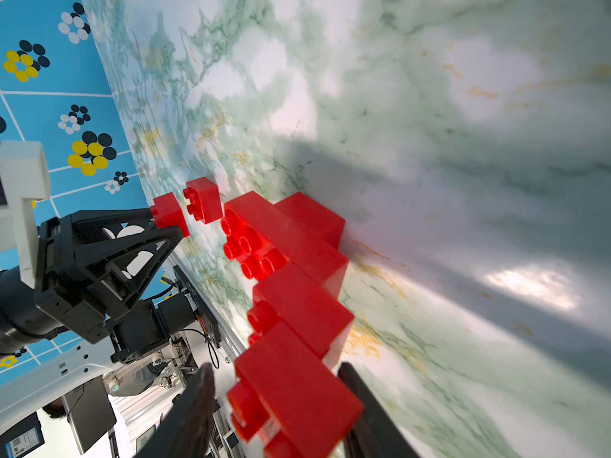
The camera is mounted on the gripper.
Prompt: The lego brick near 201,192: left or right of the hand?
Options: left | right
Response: left

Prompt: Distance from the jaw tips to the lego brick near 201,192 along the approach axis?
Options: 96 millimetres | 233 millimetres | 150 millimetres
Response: 150 millimetres

